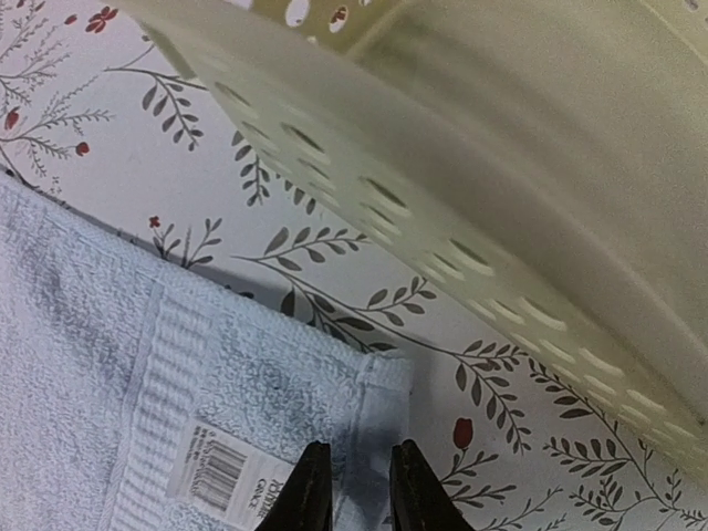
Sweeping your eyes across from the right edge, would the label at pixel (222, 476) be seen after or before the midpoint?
after
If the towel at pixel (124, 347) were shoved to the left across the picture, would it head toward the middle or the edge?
the edge
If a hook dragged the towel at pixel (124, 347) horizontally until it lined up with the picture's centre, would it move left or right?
right
